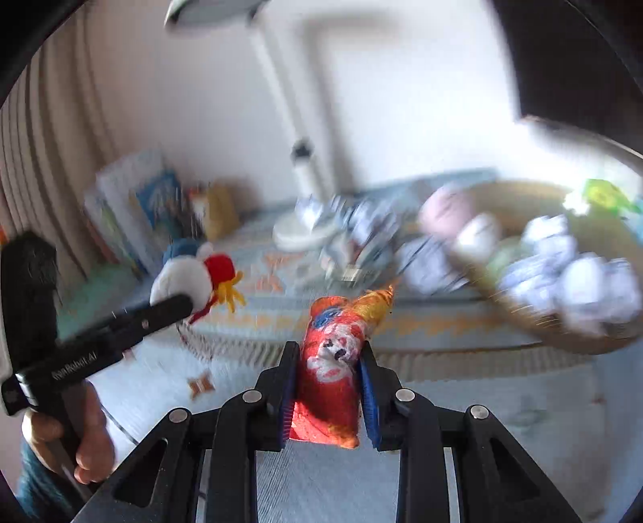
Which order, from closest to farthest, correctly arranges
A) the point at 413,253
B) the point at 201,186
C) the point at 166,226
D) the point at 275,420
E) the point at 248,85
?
the point at 275,420 → the point at 413,253 → the point at 248,85 → the point at 201,186 → the point at 166,226

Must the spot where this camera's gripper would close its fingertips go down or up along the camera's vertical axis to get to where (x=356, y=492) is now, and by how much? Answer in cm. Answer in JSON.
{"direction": "down", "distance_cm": 10.0}

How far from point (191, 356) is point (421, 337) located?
0.26m

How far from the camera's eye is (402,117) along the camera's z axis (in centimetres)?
34.7

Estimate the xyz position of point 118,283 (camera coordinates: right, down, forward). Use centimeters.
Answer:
(-50.9, 0.0, 46.0)

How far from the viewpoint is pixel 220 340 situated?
0.27 metres

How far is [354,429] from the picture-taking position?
0.08 metres

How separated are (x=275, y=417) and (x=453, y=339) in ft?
0.58

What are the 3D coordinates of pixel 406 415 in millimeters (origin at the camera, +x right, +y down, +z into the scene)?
(26, 41, 66)

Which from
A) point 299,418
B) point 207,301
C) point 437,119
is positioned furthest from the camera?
point 437,119

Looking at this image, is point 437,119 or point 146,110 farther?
point 146,110

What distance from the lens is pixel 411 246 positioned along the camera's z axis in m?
0.23

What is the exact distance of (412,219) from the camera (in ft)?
1.18

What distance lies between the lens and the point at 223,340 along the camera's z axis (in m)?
0.27

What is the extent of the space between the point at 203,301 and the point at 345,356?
117 mm

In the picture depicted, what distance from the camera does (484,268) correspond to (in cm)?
17.5

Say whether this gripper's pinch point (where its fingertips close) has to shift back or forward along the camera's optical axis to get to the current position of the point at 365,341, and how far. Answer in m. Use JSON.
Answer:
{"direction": "back", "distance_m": 0.024}

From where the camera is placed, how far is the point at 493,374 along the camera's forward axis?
15.1cm

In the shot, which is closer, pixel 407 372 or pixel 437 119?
pixel 407 372

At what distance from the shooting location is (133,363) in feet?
0.91

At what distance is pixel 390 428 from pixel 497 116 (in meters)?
0.49

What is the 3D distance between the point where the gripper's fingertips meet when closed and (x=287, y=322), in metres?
0.14

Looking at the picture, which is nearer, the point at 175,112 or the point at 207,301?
the point at 207,301

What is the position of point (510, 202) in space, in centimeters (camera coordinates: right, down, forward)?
(24.4, -10.6, 24.3)

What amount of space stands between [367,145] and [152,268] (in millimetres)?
574

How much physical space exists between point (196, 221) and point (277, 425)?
1.991 ft

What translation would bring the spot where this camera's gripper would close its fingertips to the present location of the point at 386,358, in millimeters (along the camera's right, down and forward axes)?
(51, 26, 68)
